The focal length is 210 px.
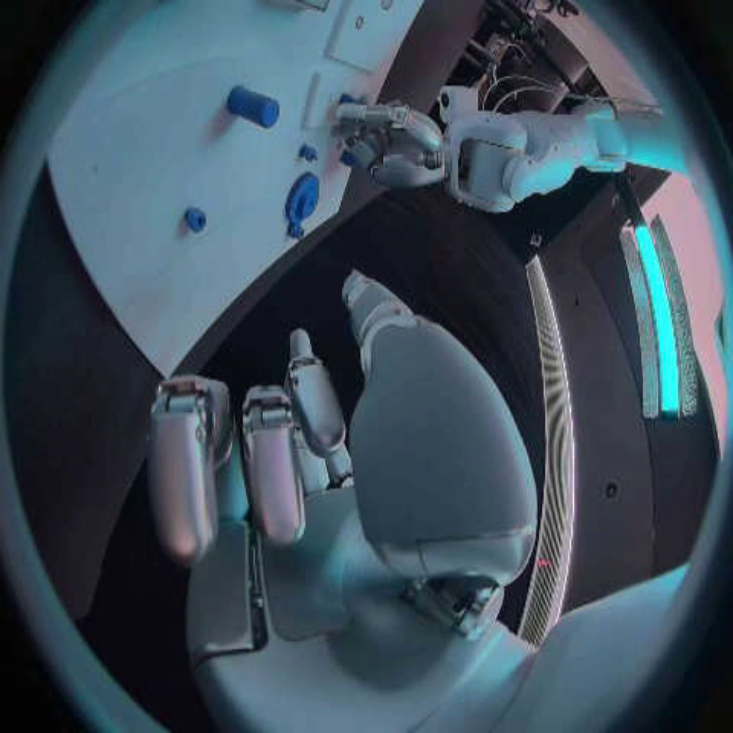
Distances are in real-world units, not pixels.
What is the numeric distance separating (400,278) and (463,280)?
507mm

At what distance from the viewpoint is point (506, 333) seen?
117.7 cm

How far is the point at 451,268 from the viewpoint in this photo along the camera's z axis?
45.53 inches

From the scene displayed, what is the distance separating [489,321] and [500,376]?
29.8cm

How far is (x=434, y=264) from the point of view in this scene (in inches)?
43.32

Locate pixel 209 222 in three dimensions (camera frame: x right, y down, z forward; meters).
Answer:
(-0.136, -0.103, 0.138)

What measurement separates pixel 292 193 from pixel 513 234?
110.27 inches

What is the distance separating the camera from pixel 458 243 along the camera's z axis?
4.315ft

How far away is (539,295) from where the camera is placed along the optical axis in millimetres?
1576

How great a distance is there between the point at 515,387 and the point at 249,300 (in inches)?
53.23

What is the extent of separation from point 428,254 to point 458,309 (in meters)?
0.319

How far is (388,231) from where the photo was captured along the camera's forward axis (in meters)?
1.050

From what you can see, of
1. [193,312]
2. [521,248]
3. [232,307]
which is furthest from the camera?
[521,248]

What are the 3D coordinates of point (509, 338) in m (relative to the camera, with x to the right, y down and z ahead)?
(0.998, -0.147, 1.174)

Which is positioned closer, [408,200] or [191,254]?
[191,254]

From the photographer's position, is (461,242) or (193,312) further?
(461,242)

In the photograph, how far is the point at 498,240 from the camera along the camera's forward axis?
68.54 inches

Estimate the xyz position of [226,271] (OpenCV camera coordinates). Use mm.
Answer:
(-156, -88, 200)

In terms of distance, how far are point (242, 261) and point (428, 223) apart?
137.2 centimetres

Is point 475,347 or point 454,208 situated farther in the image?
point 454,208

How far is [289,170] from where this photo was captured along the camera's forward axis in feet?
0.627

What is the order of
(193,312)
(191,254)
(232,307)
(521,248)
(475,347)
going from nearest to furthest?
(191,254)
(193,312)
(232,307)
(475,347)
(521,248)

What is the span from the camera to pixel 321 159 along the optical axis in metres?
0.229
